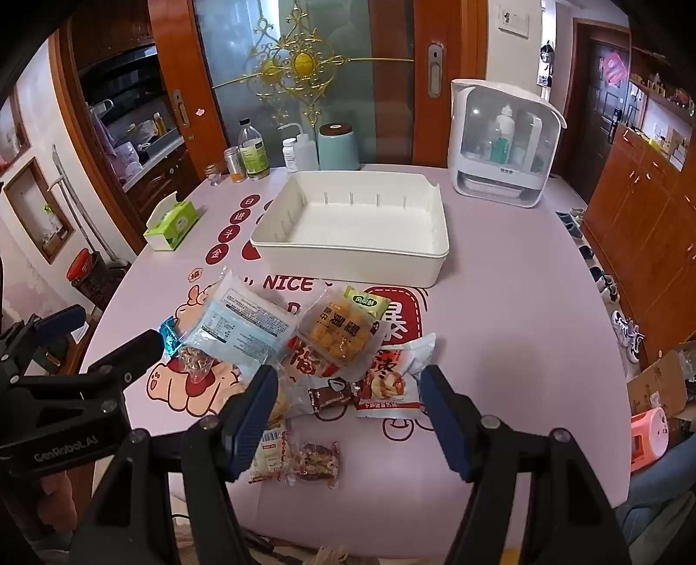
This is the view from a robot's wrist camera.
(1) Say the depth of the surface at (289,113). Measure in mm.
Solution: 645 mm.
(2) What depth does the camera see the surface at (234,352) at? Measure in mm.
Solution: 330 mm.
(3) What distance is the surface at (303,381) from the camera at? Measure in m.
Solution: 0.337 m.
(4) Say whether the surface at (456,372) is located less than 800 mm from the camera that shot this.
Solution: Yes.
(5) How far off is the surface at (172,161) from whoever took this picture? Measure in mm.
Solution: 1301 mm.
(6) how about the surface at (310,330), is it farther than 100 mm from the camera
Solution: Yes.
